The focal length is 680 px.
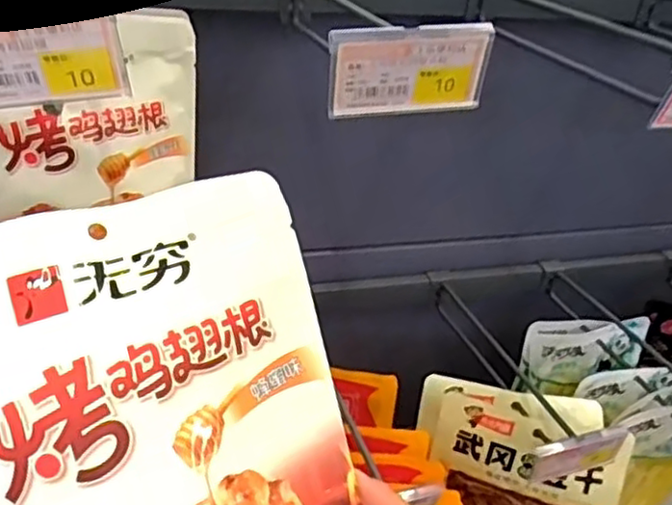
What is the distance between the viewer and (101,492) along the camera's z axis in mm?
254

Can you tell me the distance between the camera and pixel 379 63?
1.066ft

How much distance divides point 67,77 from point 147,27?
217 millimetres

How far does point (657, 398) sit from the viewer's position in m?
0.665

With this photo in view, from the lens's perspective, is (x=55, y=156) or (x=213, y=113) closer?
(x=55, y=156)

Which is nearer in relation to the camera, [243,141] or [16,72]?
[16,72]

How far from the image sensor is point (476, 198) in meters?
0.762

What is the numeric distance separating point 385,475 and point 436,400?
9.1 cm

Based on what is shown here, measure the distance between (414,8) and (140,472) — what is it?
0.498 metres

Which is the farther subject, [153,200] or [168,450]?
[153,200]

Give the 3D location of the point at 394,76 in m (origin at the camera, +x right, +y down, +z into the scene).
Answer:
(0.029, -0.086, 0.333)

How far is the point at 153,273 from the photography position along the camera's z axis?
11.02 inches

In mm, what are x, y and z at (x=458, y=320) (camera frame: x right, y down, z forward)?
(136, 75, 748)

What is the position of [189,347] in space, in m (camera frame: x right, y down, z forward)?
(-0.060, 0.039, 0.276)

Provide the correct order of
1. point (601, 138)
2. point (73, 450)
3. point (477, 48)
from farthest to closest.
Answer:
point (601, 138) > point (477, 48) > point (73, 450)

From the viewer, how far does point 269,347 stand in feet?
0.975

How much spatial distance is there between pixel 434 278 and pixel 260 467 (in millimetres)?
497

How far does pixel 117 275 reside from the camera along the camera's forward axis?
0.905 feet

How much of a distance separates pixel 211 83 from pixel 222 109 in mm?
26

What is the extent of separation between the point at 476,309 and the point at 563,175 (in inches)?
6.93

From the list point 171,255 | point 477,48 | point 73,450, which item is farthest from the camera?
point 477,48

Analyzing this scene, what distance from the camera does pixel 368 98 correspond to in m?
0.339

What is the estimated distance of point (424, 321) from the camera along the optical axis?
811 millimetres
